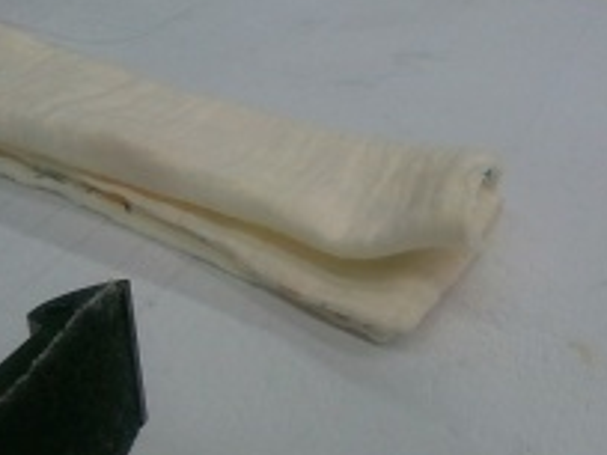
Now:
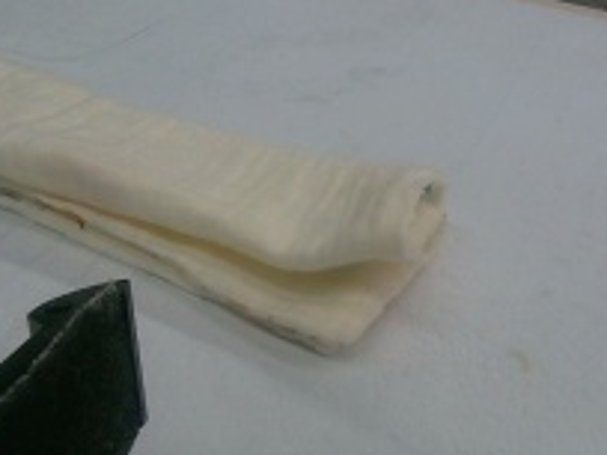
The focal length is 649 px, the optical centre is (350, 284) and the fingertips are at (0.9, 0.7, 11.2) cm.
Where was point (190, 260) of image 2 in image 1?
[240, 245]
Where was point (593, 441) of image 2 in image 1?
out of view
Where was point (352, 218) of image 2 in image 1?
[410, 204]
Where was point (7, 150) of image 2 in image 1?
[55, 130]
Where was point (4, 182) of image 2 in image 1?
[50, 164]
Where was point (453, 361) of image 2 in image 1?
[513, 352]
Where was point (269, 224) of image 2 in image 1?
[323, 209]
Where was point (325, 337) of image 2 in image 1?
[380, 325]
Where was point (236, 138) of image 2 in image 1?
[284, 121]
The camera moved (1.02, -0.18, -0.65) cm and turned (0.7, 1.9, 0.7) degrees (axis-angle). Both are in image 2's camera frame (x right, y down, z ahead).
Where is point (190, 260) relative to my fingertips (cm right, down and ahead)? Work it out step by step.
Match in image 1: (240, 245)
Lens distortion: small
Without the rotation = (240, 245) rotated by (-0.7, -1.9, -0.7) degrees = (217, 254)
Disparity in x = 217 - 190 = 27 px
Pixels from centre = 217 - 350 = -133 px
Depth = (focal length * move right - pixels from centre * move ahead) / disparity = (649 * 1.02 - (-133) * (-0.65)) / 27 = (661.98 - 86.45) / 27 = 575.53 / 27 = 21.3 cm
Right of the camera = (x - centre x) * depth / focal length = (190 - 350) * 21.3 / 649 = -5.3 cm
Down from the camera = (y - centre y) * depth / focal length = (260 - 284) * 21.3 / 649 = -0.8 cm
From the fingertips = (right, down, depth) - fingertips = (-5.3, -0.8, 21.3) - (0.9, 0.7, 11.2) = (-6.2, -1.5, 10.1) cm
Is that point where the fingertips would close? no
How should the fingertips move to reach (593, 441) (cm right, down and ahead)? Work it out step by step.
Match in image 1: out of view, so can't triangulate
Depth ~ 18.5 cm
Right of the camera = (x - centre x) * depth / focal length = (593 - 350) * 18.5 / 649 = 6.9 cm
Down from the camera = (y - centre y) * depth / focal length = (441 - 284) * 18.5 / 649 = 4.5 cm
From the fingertips = (right, down, depth) - fingertips = (6.9, 4.5, 18.5) - (0.9, 0.7, 11.2) = (6.0, 3.8, 7.3) cm
Is that point where the fingertips would close? no
